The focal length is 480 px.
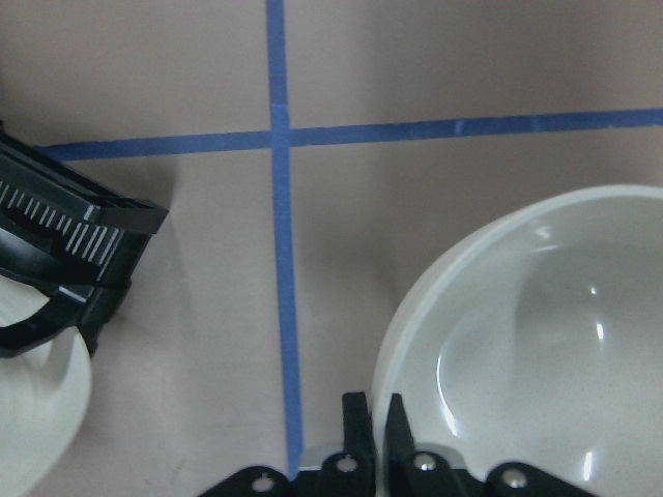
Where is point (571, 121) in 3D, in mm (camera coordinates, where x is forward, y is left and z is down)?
(268, -132, -72)

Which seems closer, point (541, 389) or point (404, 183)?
point (541, 389)

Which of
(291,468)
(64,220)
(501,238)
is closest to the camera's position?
(501,238)

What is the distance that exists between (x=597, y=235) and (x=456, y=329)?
66 millimetres

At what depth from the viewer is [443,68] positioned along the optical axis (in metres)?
0.265

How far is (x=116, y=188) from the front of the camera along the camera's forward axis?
268mm

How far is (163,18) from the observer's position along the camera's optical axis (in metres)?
0.262

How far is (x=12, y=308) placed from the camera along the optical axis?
0.249 meters

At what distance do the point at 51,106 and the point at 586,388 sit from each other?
0.306m

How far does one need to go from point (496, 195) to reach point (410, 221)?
0.165 feet

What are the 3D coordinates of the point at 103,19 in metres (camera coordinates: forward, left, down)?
(0.262, 0.126, -0.127)

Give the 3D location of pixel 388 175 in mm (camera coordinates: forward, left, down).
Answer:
(269, -31, -42)

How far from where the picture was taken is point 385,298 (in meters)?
0.273

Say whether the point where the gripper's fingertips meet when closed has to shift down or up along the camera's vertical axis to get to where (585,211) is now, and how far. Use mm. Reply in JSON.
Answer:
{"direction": "up", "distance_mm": 71}

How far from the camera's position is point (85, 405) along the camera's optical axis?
21.9 cm

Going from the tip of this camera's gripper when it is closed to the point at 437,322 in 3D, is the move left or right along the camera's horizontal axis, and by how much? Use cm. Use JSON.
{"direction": "right", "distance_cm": 3.1}

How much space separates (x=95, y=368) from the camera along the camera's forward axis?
10.81 inches

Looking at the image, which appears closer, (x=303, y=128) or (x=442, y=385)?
(x=442, y=385)

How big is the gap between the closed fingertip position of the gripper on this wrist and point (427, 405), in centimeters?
4.9

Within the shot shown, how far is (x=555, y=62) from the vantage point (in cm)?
26.5

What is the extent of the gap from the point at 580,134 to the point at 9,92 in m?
0.318

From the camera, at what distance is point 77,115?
0.872 feet

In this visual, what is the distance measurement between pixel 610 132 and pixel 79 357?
30.3 centimetres

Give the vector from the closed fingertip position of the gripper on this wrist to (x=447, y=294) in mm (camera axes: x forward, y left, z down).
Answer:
(34, -33, -40)

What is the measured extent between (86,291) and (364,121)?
0.172m

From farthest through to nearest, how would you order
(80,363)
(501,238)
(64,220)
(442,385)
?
(64,220), (80,363), (442,385), (501,238)

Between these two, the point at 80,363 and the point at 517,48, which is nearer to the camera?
the point at 80,363
